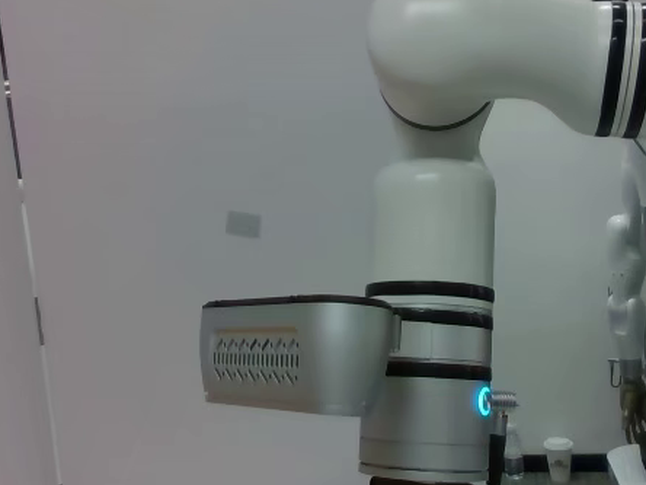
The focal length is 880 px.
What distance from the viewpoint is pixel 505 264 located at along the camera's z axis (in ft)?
8.699

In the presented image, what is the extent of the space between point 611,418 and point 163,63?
225.0 centimetres

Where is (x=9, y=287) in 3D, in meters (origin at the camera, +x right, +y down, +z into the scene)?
(-0.271, 0.039, 0.772)

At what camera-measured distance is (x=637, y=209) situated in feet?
7.023

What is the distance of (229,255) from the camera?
776 mm

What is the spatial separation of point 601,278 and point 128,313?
2.053 meters

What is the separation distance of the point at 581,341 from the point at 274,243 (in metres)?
2.057

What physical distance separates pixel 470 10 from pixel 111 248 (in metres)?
0.471

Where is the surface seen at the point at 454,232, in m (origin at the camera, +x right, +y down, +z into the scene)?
(0.067, -0.005, 0.451)

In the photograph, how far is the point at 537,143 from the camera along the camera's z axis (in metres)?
2.596

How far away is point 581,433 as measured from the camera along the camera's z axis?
269.4 centimetres

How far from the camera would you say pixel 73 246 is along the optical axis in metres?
0.797

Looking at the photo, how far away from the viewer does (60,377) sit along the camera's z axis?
80.9 centimetres

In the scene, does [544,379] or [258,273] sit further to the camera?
[544,379]

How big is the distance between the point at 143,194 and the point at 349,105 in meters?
0.197

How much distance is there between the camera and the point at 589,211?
258.0cm

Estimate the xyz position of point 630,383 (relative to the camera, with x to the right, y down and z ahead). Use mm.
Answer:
(803, 369, 2304)

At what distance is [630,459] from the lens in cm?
215.5

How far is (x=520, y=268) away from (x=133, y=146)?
201.5 centimetres

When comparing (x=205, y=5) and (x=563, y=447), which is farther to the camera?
(x=563, y=447)

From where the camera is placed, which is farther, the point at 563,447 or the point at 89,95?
the point at 563,447
